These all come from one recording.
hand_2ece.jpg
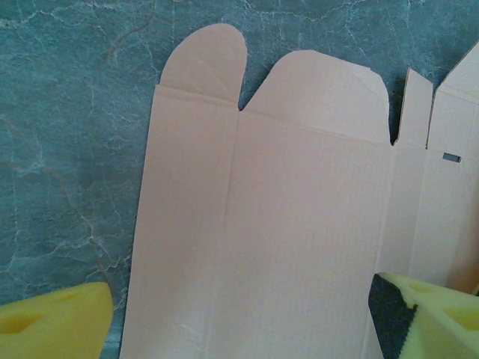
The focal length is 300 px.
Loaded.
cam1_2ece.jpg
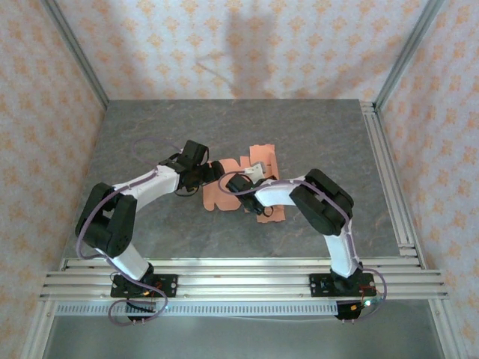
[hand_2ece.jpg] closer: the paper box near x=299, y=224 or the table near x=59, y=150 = table
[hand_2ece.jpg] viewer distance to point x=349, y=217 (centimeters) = 17.8
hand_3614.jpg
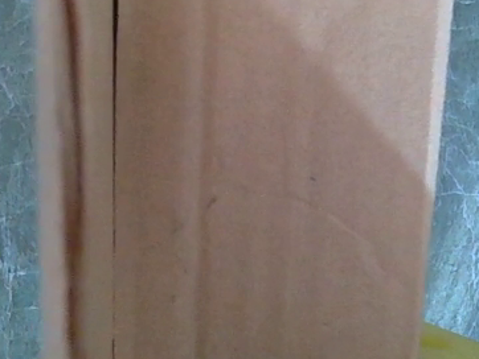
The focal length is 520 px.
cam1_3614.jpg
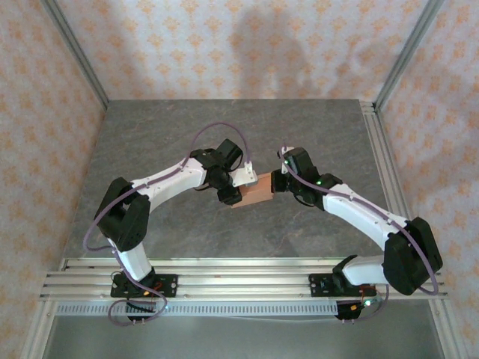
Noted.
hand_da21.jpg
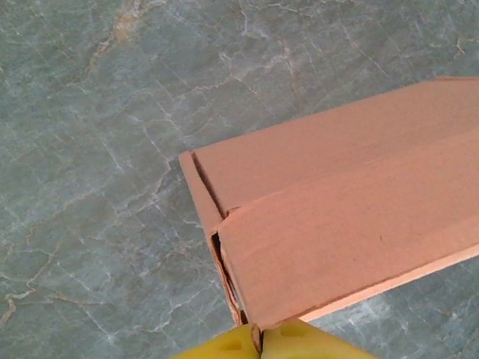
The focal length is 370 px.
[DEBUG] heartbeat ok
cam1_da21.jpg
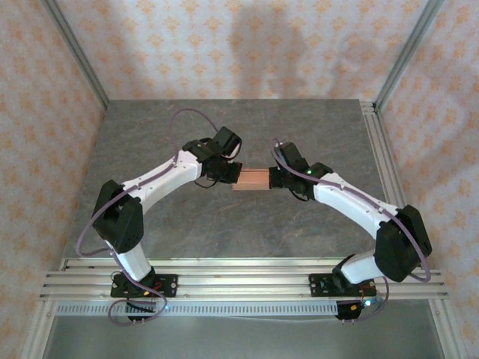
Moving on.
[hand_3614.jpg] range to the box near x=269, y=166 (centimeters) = 5.8
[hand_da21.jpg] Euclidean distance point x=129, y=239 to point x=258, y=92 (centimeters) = 10.6
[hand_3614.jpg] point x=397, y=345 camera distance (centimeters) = 6.3
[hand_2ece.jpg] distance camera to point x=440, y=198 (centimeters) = 20.8
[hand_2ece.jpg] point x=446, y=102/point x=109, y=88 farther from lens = point x=446, y=102
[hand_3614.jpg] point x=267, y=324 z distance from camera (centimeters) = 6.1
